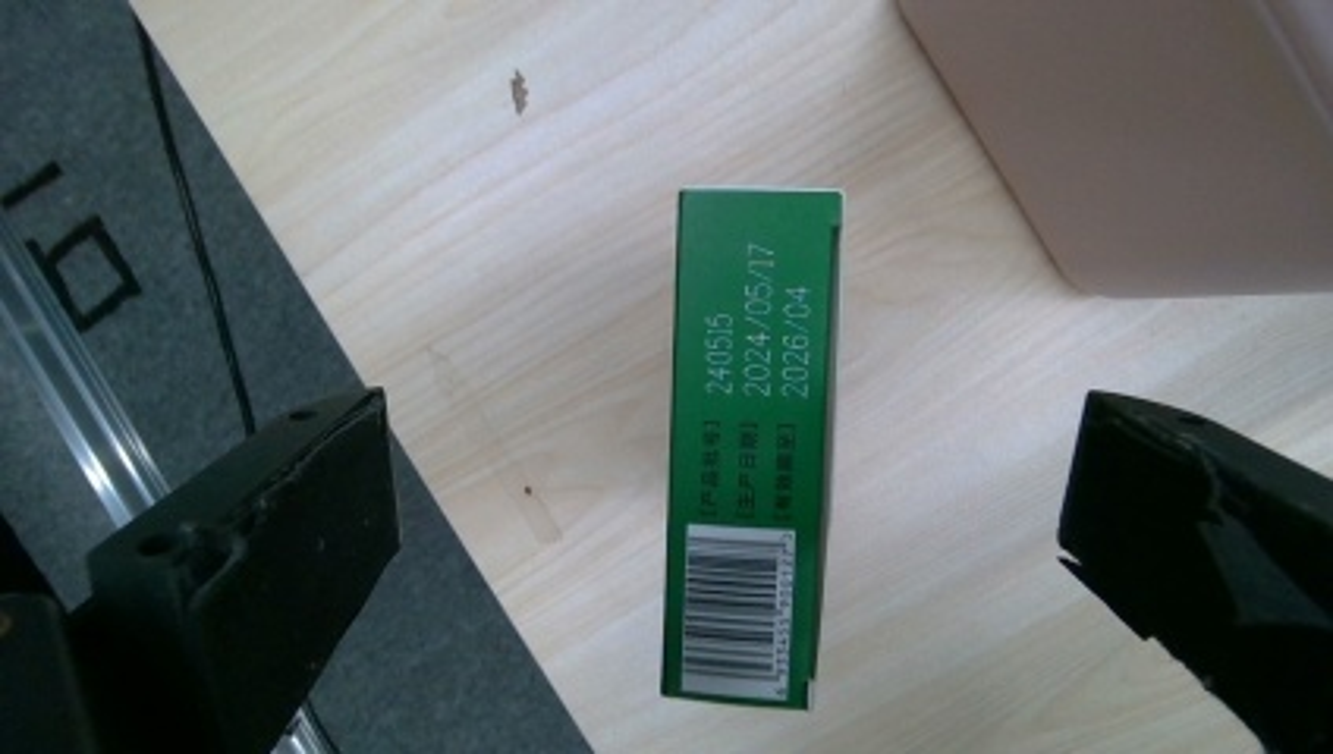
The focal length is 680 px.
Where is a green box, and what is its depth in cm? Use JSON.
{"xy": [756, 243], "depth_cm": 11.7}
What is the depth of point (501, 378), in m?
0.27
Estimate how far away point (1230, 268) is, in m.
0.17
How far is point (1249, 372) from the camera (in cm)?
24.9
